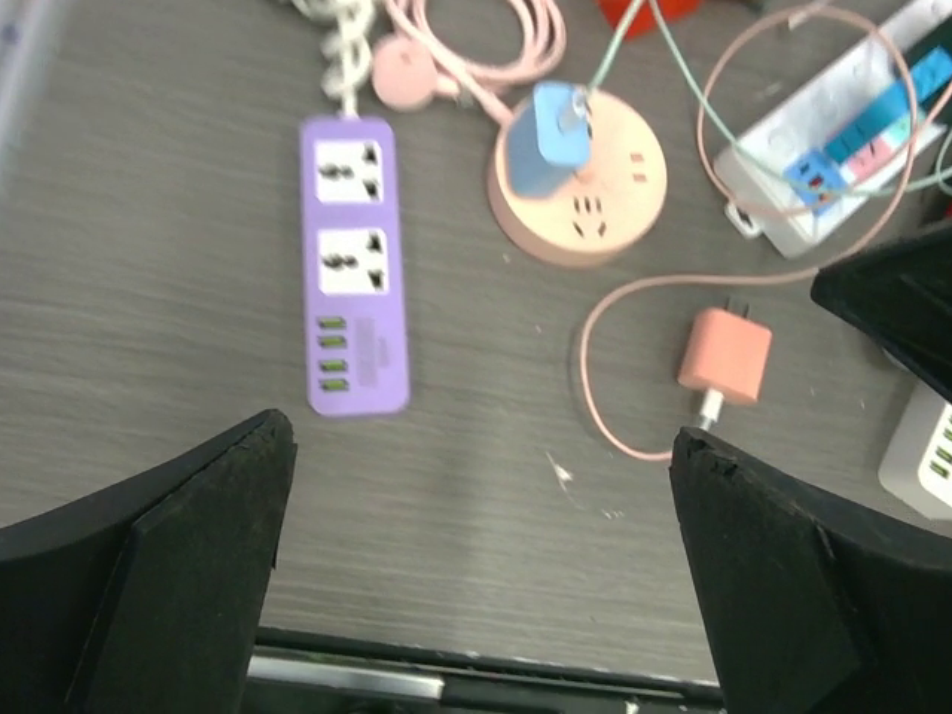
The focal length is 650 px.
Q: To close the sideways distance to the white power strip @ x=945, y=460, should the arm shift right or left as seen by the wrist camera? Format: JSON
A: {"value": "right"}
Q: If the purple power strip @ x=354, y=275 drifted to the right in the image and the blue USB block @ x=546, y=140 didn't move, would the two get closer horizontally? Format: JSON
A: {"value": "yes"}
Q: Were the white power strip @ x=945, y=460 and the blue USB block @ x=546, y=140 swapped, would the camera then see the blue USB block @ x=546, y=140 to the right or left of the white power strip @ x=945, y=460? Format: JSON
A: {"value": "right"}
